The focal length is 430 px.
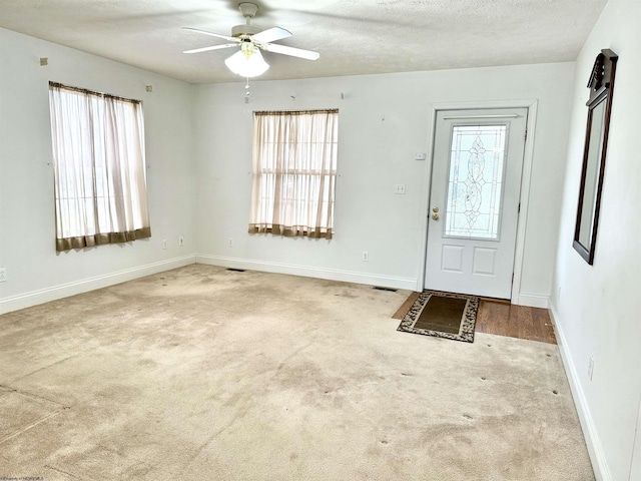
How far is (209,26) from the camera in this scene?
3.56m

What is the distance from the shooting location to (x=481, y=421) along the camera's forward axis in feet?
7.81

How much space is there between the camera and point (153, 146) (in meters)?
5.44

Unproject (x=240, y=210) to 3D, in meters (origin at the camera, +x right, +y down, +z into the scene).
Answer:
(-1.12, -0.41, 5.98)

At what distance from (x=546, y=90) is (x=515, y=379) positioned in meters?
3.05

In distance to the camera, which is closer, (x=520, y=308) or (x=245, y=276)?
(x=520, y=308)

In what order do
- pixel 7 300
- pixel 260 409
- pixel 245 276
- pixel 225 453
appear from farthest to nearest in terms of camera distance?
pixel 245 276, pixel 7 300, pixel 260 409, pixel 225 453

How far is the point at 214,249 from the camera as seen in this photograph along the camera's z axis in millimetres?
6223

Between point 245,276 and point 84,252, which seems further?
point 245,276

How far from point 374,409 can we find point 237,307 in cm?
220

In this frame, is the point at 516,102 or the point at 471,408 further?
the point at 516,102

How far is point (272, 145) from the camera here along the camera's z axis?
564 cm

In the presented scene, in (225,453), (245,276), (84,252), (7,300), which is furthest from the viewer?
(245,276)

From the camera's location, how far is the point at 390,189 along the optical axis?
5.12 metres

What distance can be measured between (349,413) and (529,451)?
93 cm

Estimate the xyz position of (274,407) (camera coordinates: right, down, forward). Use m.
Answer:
(-0.26, 0.97, 2.47)

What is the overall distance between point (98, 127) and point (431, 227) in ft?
12.7

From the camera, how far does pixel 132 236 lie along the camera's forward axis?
16.9 ft

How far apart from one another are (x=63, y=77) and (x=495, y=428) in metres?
4.81

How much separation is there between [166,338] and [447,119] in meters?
3.69

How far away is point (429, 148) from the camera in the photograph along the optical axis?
192 inches

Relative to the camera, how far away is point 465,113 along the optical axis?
4.74 metres

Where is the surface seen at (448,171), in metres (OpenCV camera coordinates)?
(1.45, -0.78, 4.86)
